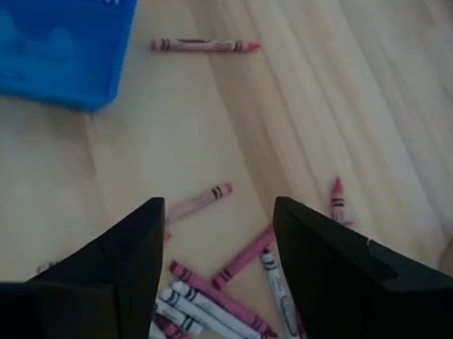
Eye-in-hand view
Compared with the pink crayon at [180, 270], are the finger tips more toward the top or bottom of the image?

The finger tips are closer to the top edge than the pink crayon at [180, 270].

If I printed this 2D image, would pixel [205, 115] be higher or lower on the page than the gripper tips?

Pixel [205, 115] is higher in the 2D image.

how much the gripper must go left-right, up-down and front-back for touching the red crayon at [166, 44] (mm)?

To bring the fingertips to the red crayon at [166, 44], the gripper must move 30 mm to the left, 37 mm up and 195 mm forward.

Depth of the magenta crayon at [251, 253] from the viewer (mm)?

The camera is separated from the magenta crayon at [251, 253] by 254 mm.

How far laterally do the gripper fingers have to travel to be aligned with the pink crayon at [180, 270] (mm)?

Laterally, the pink crayon at [180, 270] lies away from the gripper tips by 18 mm to the left.

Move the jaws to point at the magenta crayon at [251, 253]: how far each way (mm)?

For the TCP to aim directly at the magenta crayon at [251, 253], the required in-plane correction is 34 mm to the right and 105 mm down.

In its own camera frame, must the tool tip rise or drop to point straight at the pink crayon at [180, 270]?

To aim directly at the pink crayon at [180, 270], the end effector must shift, in its own camera frame, down.

